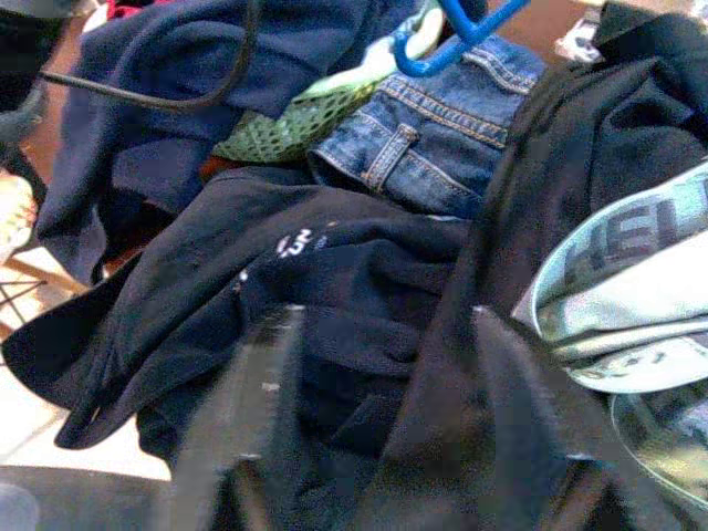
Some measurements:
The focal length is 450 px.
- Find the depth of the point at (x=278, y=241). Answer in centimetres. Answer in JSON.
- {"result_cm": 21.8}
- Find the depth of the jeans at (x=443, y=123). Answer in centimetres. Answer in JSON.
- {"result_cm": 24.8}
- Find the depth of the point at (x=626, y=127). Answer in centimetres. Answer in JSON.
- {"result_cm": 16.9}
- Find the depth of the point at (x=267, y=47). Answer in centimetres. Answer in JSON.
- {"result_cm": 24.4}
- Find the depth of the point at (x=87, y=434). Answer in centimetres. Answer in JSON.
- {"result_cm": 21.9}
